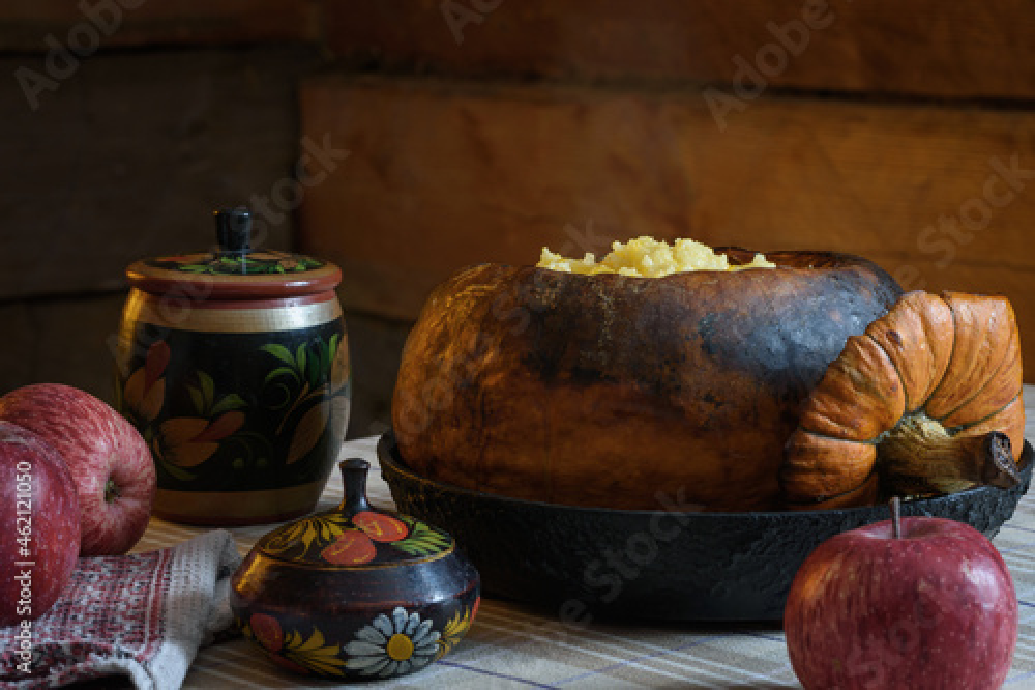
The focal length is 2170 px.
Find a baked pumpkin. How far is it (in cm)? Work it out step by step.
Location: (628, 378)
Edge pixels: (392, 411), (901, 291)
Size in pixels = √((901 - 392)² + (411 - 291)²) = 523 px
Physical size ≈ 26.3 cm
Distance = focal length · physical size / size in pixels = 2170 · 26.3 / 523 = 109.1 cm
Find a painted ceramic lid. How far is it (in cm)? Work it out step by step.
Location: (234, 268)
Edge pixels: (127, 270), (338, 268)
Size in pixels = √((338 - 127)² + (270 - 268)²) = 211 px
Physical size ≈ 12.4 cm
Distance = focal length · physical size / size in pixels = 2170 · 12.4 / 211 = 127.5 cm
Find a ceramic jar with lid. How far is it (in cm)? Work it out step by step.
Location: (237, 376)
Edge pixels: (220, 214), (249, 521)
Size in pixels = √((249 - 220)² + (521 - 214)²) = 308 px
Physical size ≈ 17.9 cm
Distance = focal length · physical size / size in pixels = 2170 · 17.9 / 308 = 126.1 cm
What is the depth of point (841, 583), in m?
0.969
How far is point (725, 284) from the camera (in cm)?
110.1
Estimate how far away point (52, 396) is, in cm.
116.4
